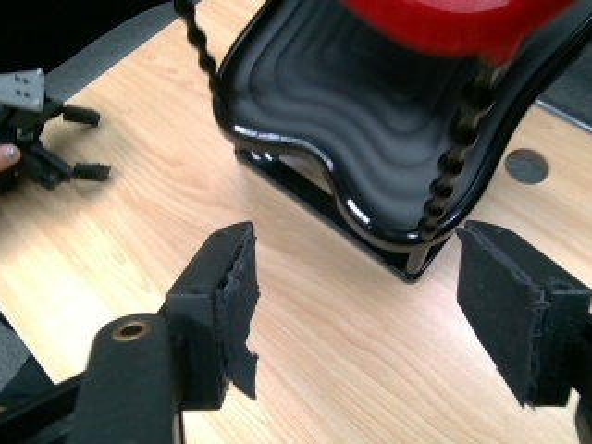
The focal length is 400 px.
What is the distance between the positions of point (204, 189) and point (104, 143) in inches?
6.60

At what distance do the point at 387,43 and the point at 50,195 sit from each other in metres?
0.442

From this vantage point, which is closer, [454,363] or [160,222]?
[454,363]

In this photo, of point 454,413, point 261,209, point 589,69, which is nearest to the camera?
point 454,413

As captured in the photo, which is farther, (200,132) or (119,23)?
(119,23)

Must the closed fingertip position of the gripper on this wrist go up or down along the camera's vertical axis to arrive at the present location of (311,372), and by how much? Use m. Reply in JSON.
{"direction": "down", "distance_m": 0.139}

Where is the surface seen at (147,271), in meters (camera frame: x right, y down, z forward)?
(-0.165, 0.055, 0.459)

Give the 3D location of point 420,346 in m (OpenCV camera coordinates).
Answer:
(0.121, 0.121, 0.381)

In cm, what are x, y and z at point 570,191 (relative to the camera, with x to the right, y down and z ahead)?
(30.6, -3.4, 42.4)

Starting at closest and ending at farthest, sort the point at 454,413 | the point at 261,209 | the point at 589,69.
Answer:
the point at 454,413 → the point at 261,209 → the point at 589,69

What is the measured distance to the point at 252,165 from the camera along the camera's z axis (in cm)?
49.1

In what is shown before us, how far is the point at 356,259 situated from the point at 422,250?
0.283ft

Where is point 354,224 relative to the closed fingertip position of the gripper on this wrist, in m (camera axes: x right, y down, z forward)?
(0.033, -0.004, 0.228)

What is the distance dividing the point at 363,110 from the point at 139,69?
1.289 feet

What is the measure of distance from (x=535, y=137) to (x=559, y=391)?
0.477 m

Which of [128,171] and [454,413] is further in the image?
[128,171]

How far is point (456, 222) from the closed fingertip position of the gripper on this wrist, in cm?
23.2

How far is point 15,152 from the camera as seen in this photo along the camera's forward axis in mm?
447

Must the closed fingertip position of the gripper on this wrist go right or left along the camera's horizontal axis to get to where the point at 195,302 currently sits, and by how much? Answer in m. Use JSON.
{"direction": "left", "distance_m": 0.034}

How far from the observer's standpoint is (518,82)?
0.306 m

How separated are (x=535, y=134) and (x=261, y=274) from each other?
363 millimetres

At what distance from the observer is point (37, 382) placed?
487 millimetres

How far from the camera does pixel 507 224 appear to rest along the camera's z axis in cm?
42.1

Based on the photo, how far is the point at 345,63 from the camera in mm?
385

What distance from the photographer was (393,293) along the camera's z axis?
16.04 inches

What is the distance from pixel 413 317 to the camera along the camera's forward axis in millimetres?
394

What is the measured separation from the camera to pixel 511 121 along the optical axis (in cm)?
31.2
